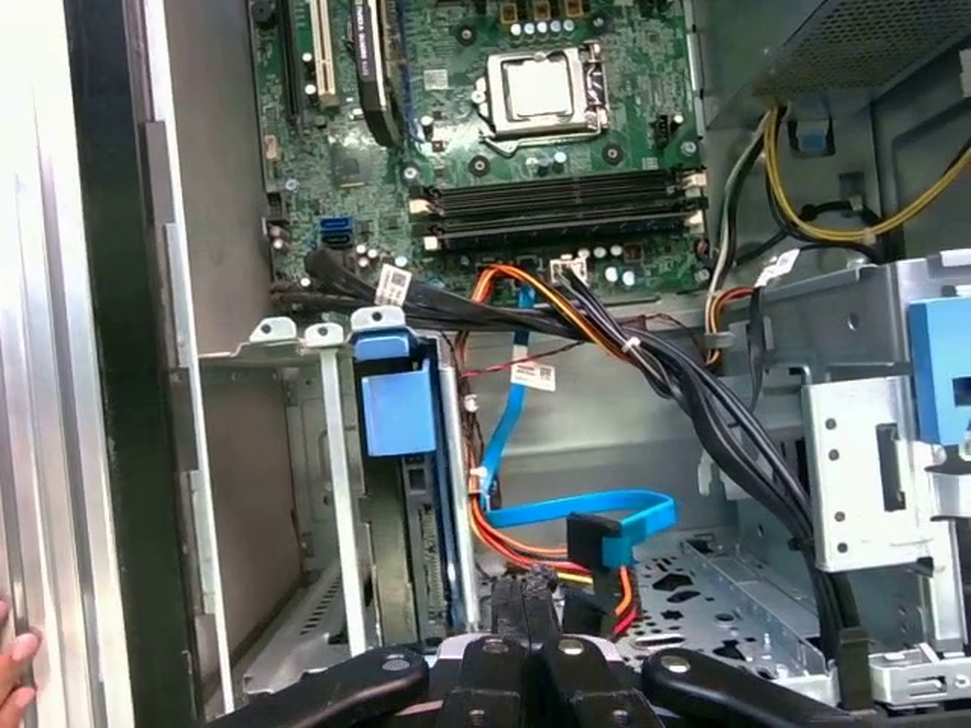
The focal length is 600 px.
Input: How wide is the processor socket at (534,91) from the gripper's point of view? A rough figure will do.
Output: 5 centimetres
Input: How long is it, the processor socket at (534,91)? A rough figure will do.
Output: 7 centimetres
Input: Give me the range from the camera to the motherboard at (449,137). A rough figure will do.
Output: 33 centimetres
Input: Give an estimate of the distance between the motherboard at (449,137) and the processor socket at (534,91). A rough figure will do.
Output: 5 centimetres
